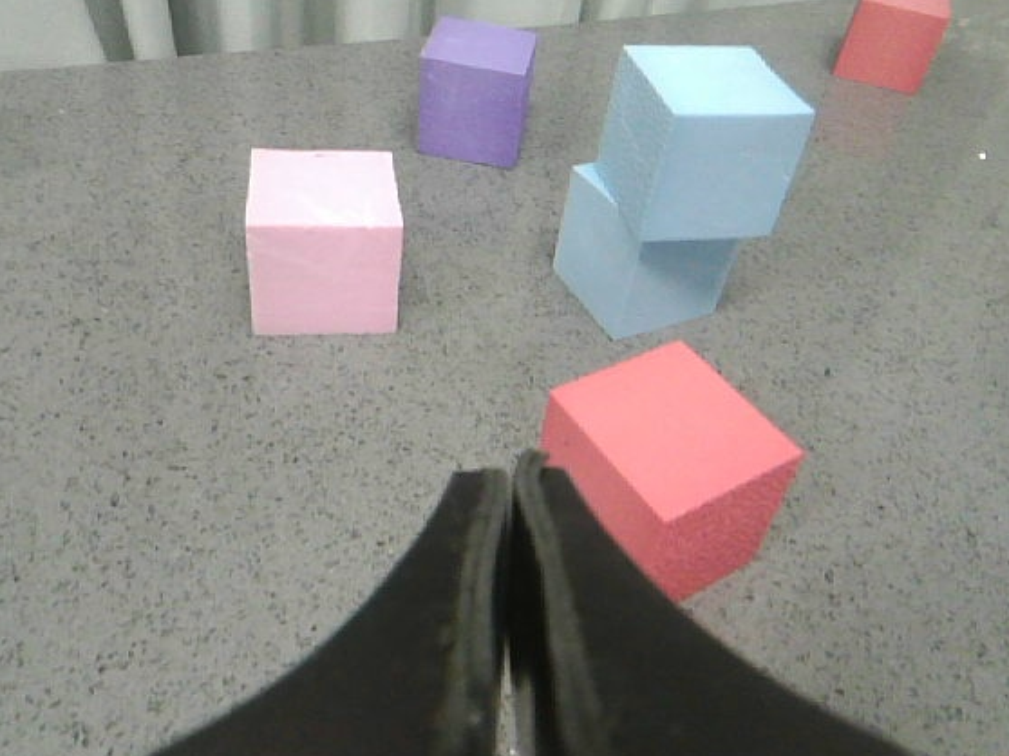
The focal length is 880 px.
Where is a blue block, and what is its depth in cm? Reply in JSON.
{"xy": [706, 131], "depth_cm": 34.0}
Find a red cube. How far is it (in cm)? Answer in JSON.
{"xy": [680, 469], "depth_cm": 28.0}
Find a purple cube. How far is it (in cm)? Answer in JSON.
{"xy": [476, 67], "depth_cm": 48.5}
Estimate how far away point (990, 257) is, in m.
0.506
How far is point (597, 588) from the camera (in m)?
0.086
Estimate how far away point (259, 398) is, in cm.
36.1
